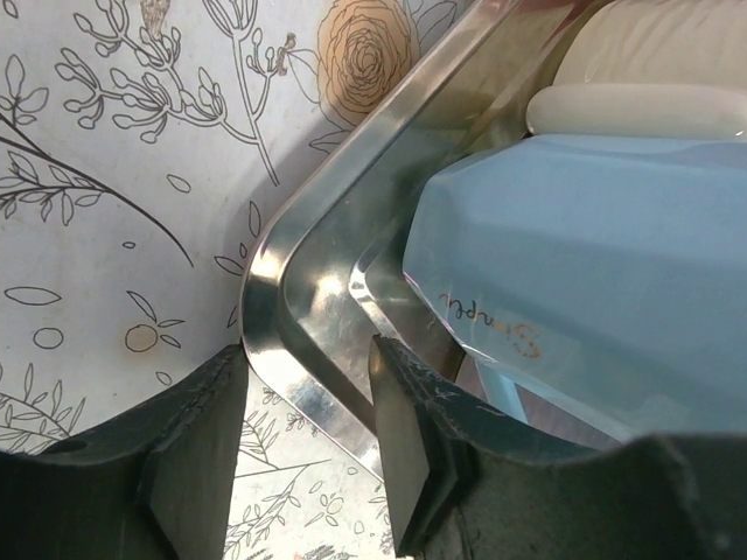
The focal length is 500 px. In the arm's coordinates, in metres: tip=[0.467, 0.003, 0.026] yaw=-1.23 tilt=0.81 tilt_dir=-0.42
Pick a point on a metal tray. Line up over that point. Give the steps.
Metal tray: at (328, 296)
Where the gripper would land: (286, 335)
Gap right in the image ≈ 0.019 m
Gap up in the image ≈ 0.007 m
Image right, in the arm's axes = (cos(yaw), sin(yaw)) = (cos(-1.23), sin(-1.23)) = (0.334, -0.942)
Image up, in the arm's axes = (-sin(yaw), cos(yaw)) = (0.942, 0.334)
Move = gap right × image right + gap up × image up = 0.019 × (0.334, -0.942) + 0.007 × (0.942, 0.334) = (0.013, -0.016) m
Target = tip + move = (0.467, 0.003) + (0.013, -0.016) = (0.480, -0.013) m
Distance to move = √(0.013² + (-0.016)²) = 0.021 m
Lined up already (within 0.02 m)? 0.021 ≥ 0.02, so no
